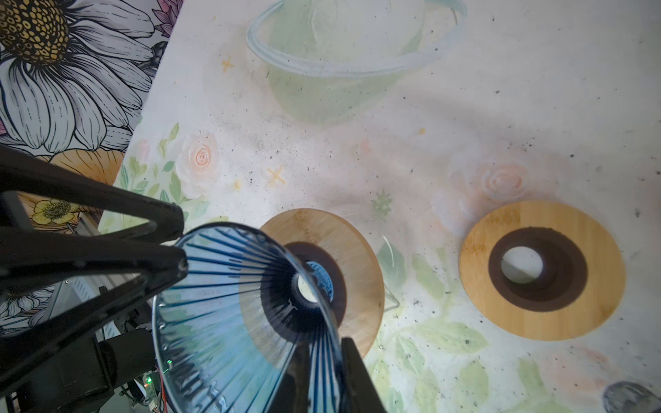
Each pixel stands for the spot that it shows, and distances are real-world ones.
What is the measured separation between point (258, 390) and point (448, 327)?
0.598 ft

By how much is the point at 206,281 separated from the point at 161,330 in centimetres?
2.9

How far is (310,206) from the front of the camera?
11.08 inches

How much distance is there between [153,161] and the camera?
1.299ft

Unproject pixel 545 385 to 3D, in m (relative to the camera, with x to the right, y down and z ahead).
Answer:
(0.185, 0.130, 0.192)

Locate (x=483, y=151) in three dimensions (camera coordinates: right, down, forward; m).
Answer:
(0.150, -0.059, 0.217)

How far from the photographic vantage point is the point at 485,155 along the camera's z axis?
0.709 feet

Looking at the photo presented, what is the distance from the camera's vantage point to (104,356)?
268 mm

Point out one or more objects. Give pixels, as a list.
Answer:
- large clear bowl [357,53]

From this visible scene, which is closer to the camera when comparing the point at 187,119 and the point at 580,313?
the point at 580,313

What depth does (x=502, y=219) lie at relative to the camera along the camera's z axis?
187mm

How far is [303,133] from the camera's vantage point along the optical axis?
290mm

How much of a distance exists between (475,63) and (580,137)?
0.106 metres

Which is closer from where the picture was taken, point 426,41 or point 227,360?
point 227,360

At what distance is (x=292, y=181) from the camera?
0.292 metres

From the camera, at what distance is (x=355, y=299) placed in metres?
0.131

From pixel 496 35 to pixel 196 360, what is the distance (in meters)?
0.340

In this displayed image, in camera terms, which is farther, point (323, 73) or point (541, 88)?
point (323, 73)
